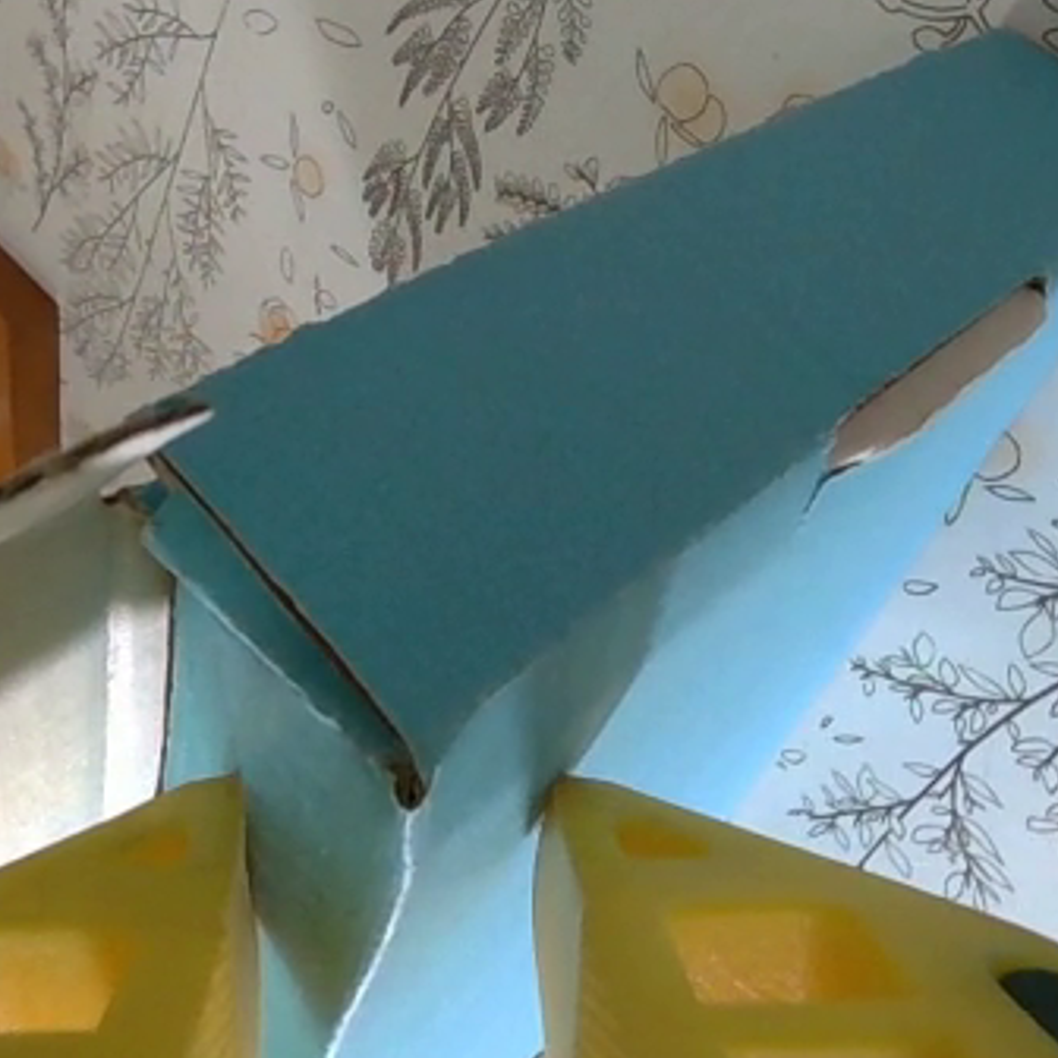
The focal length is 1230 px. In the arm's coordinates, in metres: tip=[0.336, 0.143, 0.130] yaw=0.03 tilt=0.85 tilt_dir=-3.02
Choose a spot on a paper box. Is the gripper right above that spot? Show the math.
Paper box: pixel (574, 505)
Where the gripper would land: (571, 724)
Error right in the image ≈ 0.003 m
Error up in the image ≈ 0.026 m
Image right, in the arm's axes = (cos(yaw), sin(yaw)) = (cos(0.03), sin(0.03)) = (1.000, 0.030)
Image up, in the arm's axes = (-sin(yaw), cos(yaw)) = (-0.030, 1.000)
Move = error right × image right + error up × image up = 0.003 × (1.000, 0.030) + 0.026 × (-0.030, 1.000) = (0.002, 0.026) m
Goal = tip + move = (0.336, 0.143) + (0.002, 0.026) = (0.338, 0.169) m
Distance to move = √(0.002² + 0.026²) = 0.026 m
Lined up (within 0.02 m)? 0.026 ≥ 0.02, so no
